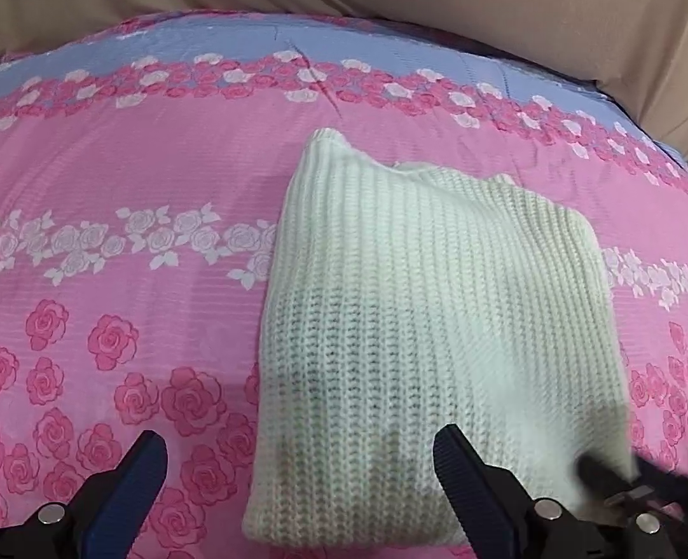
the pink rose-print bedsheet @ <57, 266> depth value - 24 cm
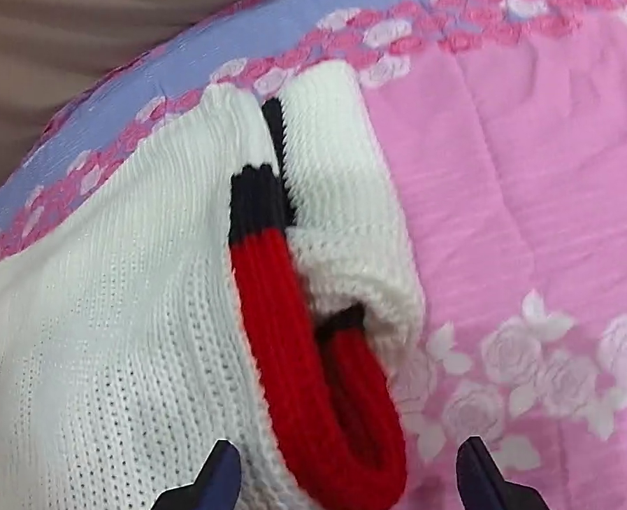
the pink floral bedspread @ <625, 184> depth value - 15 cm
